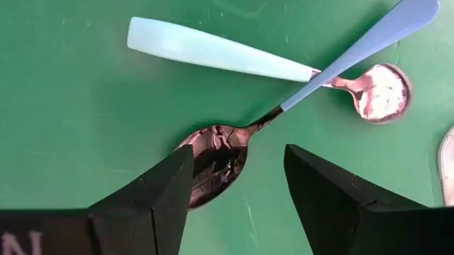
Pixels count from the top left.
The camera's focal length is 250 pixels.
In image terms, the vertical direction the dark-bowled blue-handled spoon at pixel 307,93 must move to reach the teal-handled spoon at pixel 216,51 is up.
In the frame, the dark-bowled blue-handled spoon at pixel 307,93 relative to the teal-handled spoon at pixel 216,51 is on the right.
